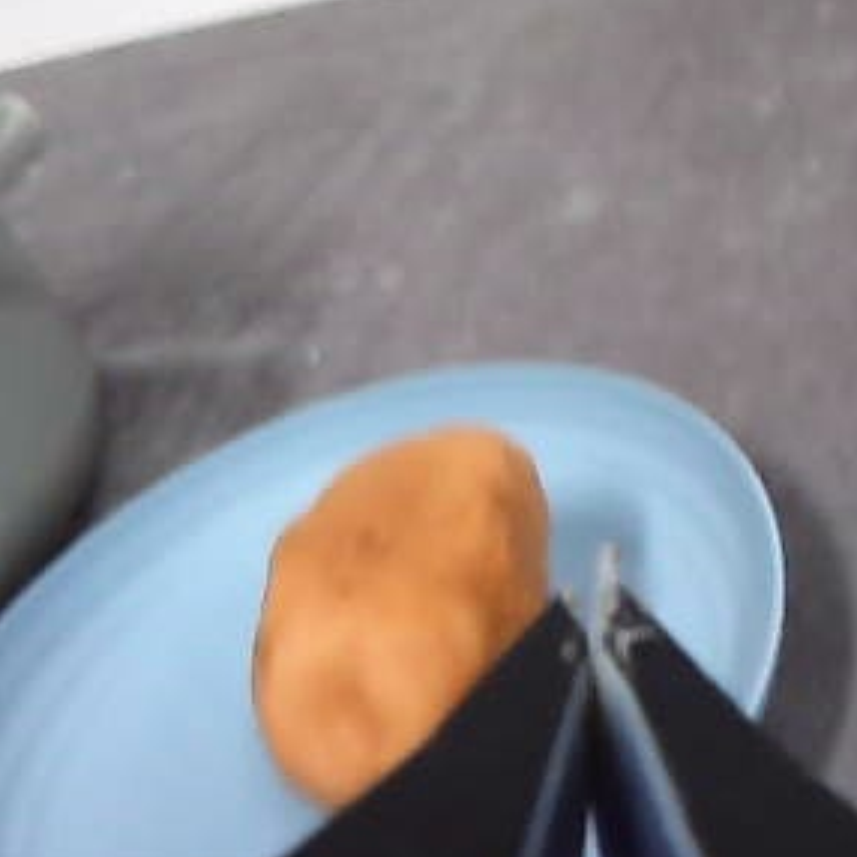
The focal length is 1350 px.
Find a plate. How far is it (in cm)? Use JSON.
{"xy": [88, 750], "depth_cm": 31.2}
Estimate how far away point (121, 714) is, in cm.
32.1
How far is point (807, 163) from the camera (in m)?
0.47
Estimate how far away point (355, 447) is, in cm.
37.3
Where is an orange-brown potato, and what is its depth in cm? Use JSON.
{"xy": [409, 576], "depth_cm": 25.8}
